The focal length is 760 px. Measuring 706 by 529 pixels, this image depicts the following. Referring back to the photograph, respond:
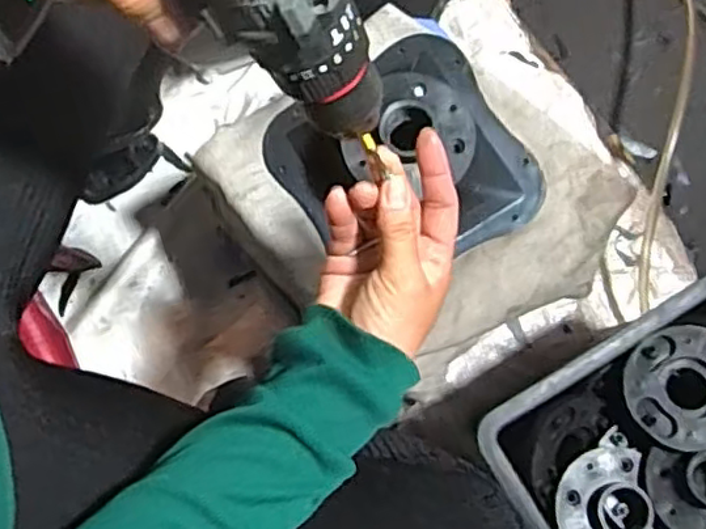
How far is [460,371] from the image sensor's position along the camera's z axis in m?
0.837

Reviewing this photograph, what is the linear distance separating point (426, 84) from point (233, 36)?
0.281 m

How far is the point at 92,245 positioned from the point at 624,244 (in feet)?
1.990

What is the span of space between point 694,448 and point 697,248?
36.5cm

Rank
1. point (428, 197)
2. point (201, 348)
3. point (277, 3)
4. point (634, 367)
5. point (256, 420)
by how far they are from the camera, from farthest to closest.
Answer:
1. point (201, 348)
2. point (634, 367)
3. point (428, 197)
4. point (256, 420)
5. point (277, 3)

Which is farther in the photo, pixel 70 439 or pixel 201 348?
pixel 201 348

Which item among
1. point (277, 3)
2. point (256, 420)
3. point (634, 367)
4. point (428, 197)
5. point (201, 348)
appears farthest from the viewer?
point (201, 348)

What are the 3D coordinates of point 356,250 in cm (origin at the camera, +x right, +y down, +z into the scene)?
(0.2, -0.8, 44.2)

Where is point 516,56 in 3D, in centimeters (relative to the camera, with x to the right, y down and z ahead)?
(19.2, -24.3, 88.3)

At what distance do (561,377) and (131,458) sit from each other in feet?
1.087

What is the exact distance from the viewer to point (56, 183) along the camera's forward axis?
1.708 feet

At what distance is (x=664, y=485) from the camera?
574 millimetres

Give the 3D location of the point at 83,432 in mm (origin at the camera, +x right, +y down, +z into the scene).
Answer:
(-155, 97, 443)

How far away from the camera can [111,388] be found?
1.620 feet

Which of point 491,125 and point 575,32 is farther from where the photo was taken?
point 575,32

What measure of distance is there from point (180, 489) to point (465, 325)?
0.278 metres

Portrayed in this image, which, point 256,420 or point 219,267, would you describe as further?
point 219,267

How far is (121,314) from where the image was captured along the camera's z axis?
0.841 m

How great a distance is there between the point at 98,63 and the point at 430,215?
9.89 inches

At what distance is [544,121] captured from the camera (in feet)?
2.025

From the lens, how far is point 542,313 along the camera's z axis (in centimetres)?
84.0

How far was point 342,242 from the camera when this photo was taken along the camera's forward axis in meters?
0.435

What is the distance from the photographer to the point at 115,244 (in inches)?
34.30
